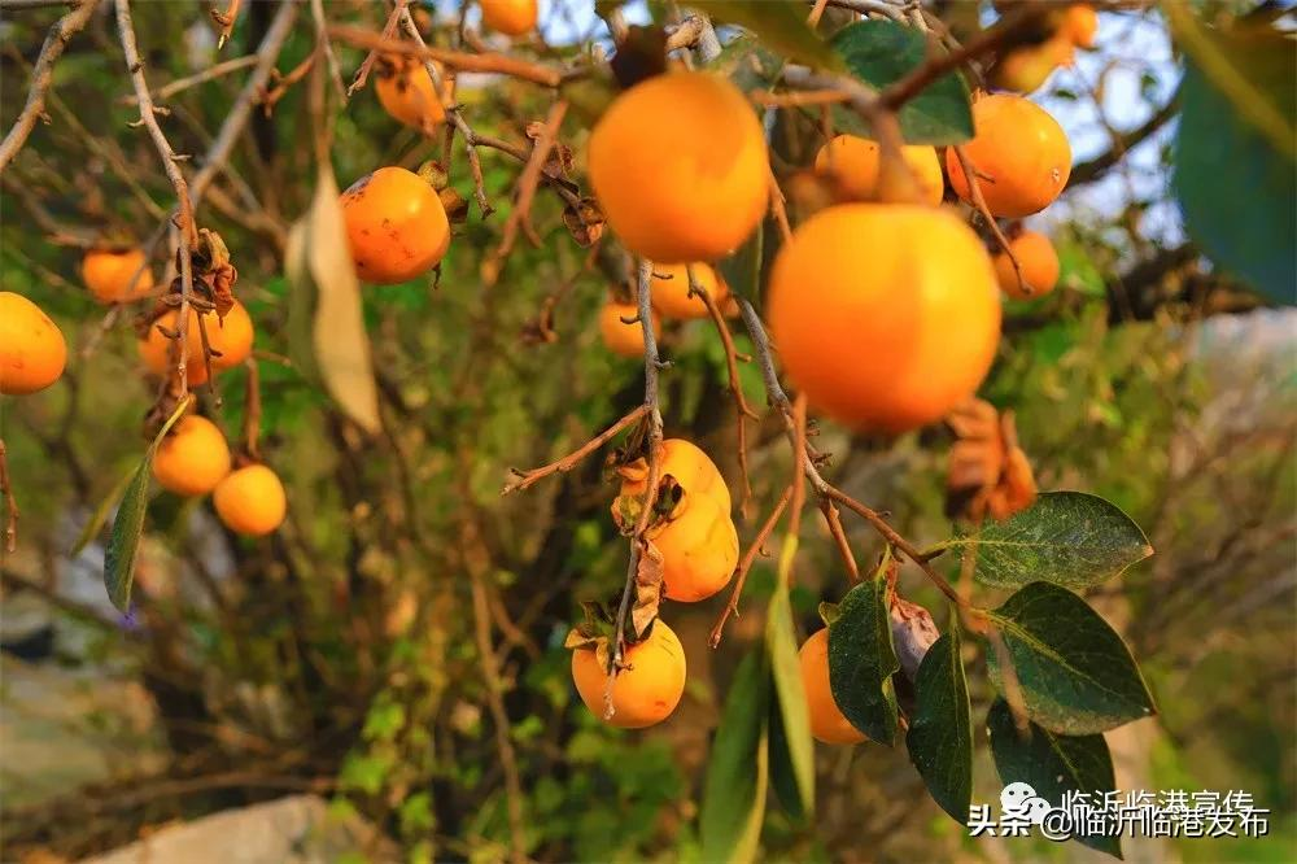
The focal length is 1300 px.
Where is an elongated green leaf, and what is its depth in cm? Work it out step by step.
Position in the image: (1059, 544)
Edge pixels: (950, 544), (1144, 536)
Size in the image = √((1144 − 950)² + (544 − 536)²) = 194 px
Physical size ≈ 7.3 cm
Distance = focal length × physical size / size in the image = 1300 × 7.3 / 194 = 48.9 cm
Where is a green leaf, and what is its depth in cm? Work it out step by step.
Position in the image: (132, 522)
Edge pixels: (114, 605), (182, 400)
Size in the image = √((182 − 114)² + (605 − 400)²) = 216 px
Physical size ≈ 8.0 cm
Distance = focal length × physical size / size in the image = 1300 × 8.0 / 216 = 48.1 cm
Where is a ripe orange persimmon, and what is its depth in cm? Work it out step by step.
Position in the image: (883, 313)
Edge pixels: (787, 243), (979, 380)
Size in the image = √((979 − 787)² + (380 − 243)²) = 236 px
Physical size ≈ 5.9 cm
Distance = focal length × physical size / size in the image = 1300 × 5.9 / 236 = 32.5 cm
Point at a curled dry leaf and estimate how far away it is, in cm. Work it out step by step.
Position in the image: (986, 465)
Edge pixels: (975, 398), (995, 518)
Size in the image = √((995 − 975)² + (518 − 398)²) = 122 px
Physical size ≈ 3.8 cm
Distance = focal length × physical size / size in the image = 1300 × 3.8 / 122 = 40.5 cm
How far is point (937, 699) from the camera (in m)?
0.449
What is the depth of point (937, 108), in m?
0.385
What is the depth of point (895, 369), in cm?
32.7
